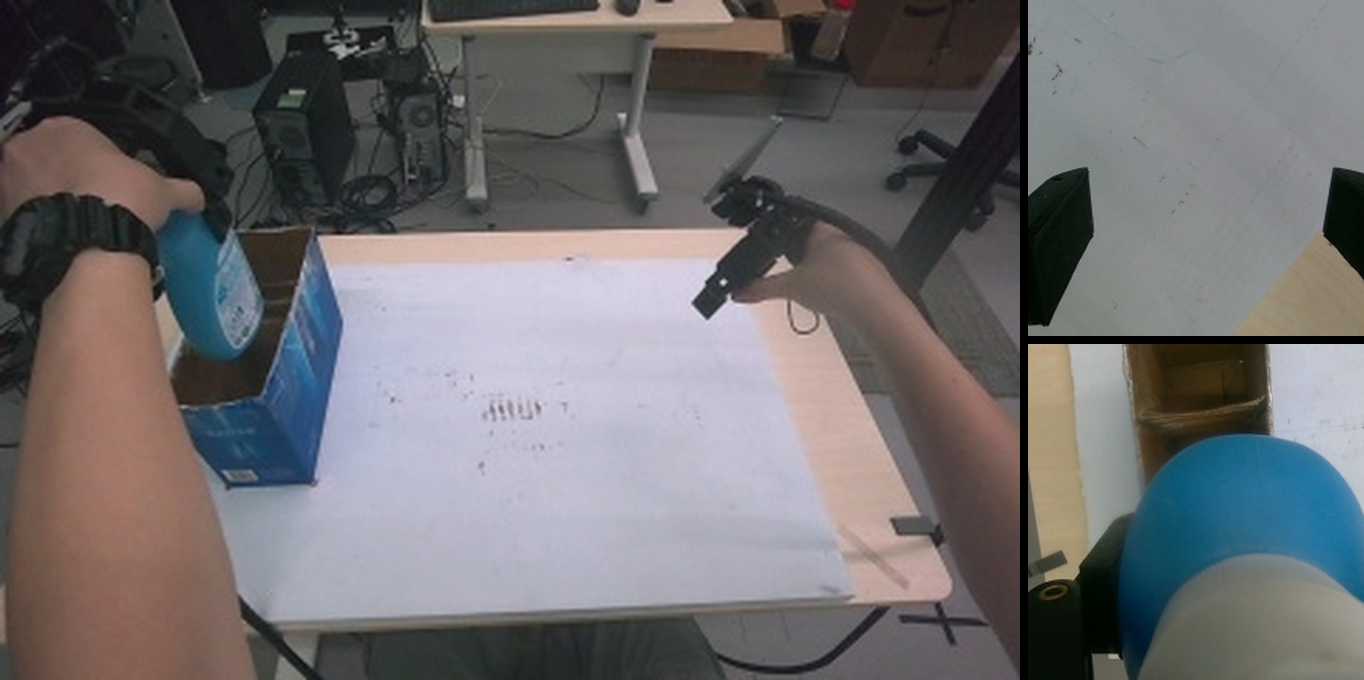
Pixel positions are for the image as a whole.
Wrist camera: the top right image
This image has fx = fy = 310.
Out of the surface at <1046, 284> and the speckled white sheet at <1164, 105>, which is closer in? The surface at <1046, 284>
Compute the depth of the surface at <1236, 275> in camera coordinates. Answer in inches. 11.3 inches
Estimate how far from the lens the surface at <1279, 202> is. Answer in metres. 0.283 metres
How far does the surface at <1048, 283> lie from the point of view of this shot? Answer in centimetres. 7.1 centimetres
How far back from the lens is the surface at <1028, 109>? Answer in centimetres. 27.3 centimetres
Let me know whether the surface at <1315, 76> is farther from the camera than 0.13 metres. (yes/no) Yes
